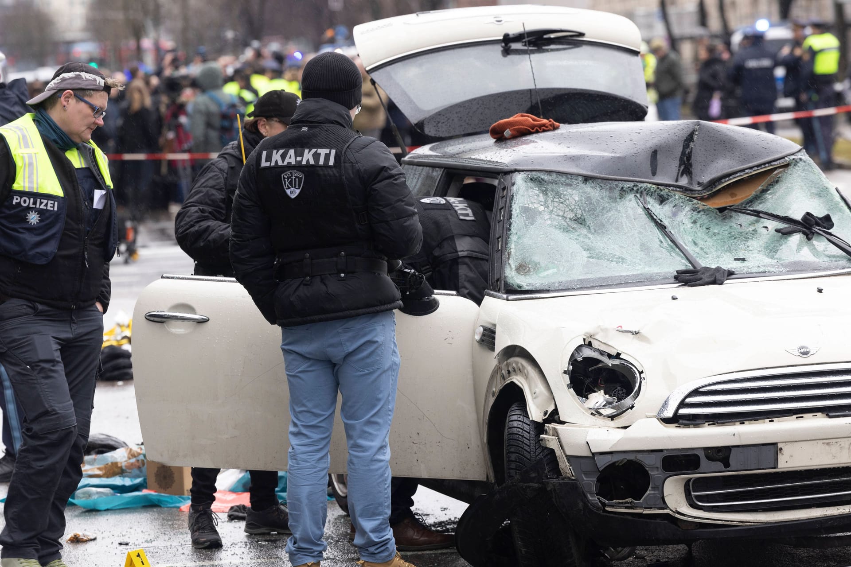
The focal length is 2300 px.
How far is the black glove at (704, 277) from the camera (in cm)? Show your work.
Edges: (674, 277), (734, 273)
True size: about 23.3 cm
Apparent size = sqrt((734 - 674)^2 + (277 - 273)^2) = 60 px
Distance from the camera = focal length * true size / apparent size = 2300 * 23.3 / 60 = 893.2 cm
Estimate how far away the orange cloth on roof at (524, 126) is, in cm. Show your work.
Edges: (490, 135), (557, 122)
True size: about 33.1 cm
Apparent size = sqrt((557 - 490)^2 + (135 - 122)^2) = 68 px
Distance from the camera = focal length * true size / apparent size = 2300 * 33.1 / 68 = 1119.6 cm
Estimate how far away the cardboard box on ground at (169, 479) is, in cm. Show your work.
Edges: (146, 474), (191, 482)
True size: about 22.4 cm
Apparent size = sqrt((191 - 146)^2 + (482 - 474)^2) = 46 px
Distance from the camera = focal length * true size / apparent size = 2300 * 22.4 / 46 = 1120.0 cm
